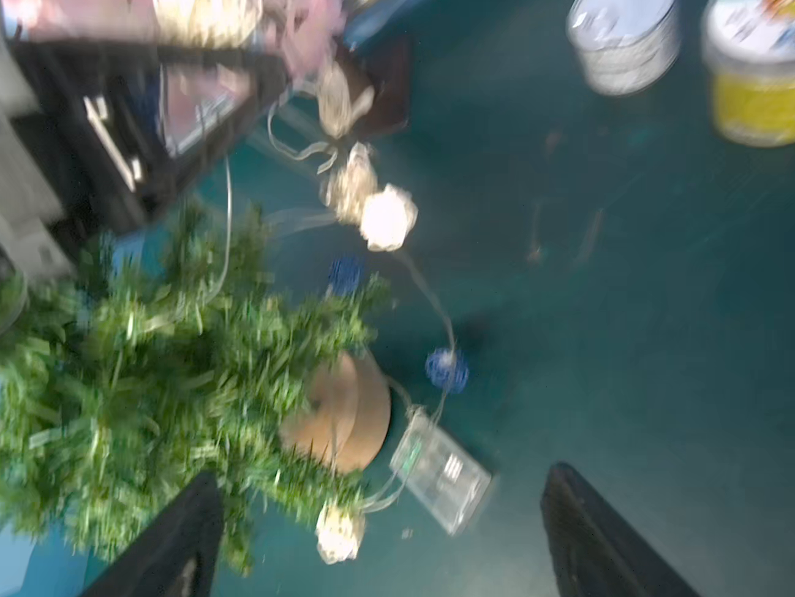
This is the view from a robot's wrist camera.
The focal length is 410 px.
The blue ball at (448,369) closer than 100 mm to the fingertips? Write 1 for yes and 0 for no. 0
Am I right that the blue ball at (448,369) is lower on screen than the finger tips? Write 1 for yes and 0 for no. 0
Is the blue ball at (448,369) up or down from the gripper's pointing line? down
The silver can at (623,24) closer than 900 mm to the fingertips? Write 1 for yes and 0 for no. 1
